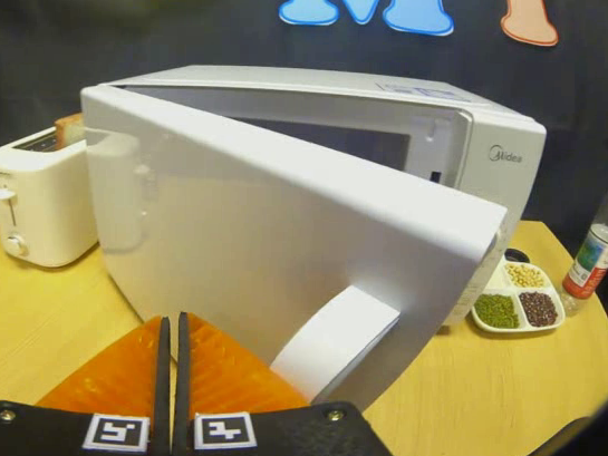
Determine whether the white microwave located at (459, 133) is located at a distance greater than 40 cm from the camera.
no
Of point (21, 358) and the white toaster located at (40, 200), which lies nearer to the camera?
point (21, 358)
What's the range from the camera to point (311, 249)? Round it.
about 14 cm
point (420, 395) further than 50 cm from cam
no
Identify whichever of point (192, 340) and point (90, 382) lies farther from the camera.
point (192, 340)
